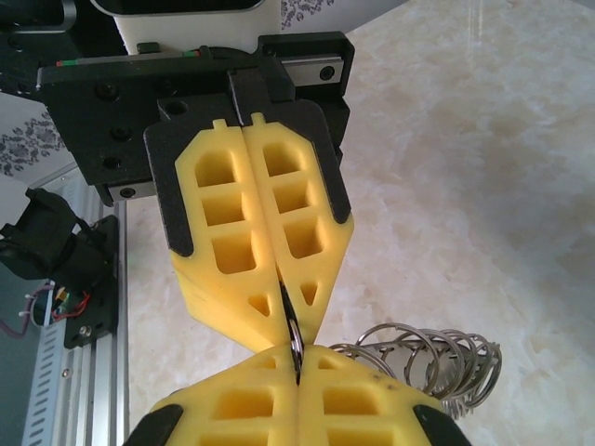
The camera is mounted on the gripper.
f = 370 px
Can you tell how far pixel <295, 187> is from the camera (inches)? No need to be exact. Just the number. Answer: 4
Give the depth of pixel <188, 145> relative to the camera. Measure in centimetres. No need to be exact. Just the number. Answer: 10
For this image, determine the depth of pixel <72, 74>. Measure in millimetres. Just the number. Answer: 99
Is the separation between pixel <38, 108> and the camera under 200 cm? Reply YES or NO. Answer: YES
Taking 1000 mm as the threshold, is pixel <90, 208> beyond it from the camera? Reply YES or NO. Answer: NO
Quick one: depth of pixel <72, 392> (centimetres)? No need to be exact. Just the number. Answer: 41
